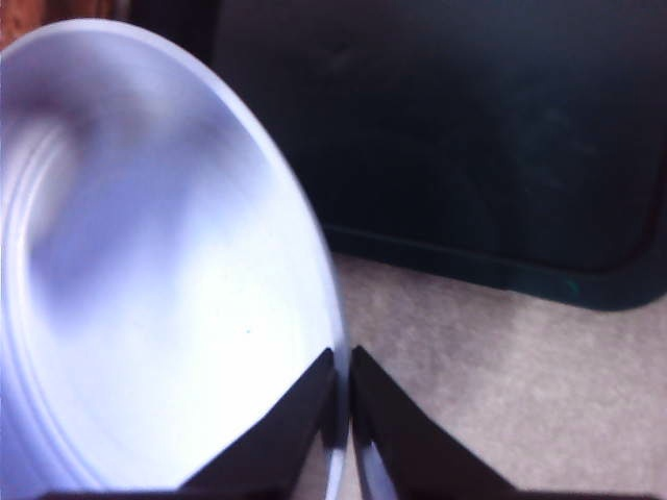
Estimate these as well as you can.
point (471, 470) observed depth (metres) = 0.07
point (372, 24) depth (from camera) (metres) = 0.19
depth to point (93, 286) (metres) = 0.19
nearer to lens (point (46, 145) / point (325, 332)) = point (325, 332)
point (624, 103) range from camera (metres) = 0.15
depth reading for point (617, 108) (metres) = 0.15
